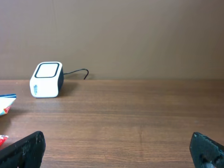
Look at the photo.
### Measure the gap from the fingertips to the white scanner at pixel column 46, row 79. In cm, please. Roughly is fine.
About 45 cm.

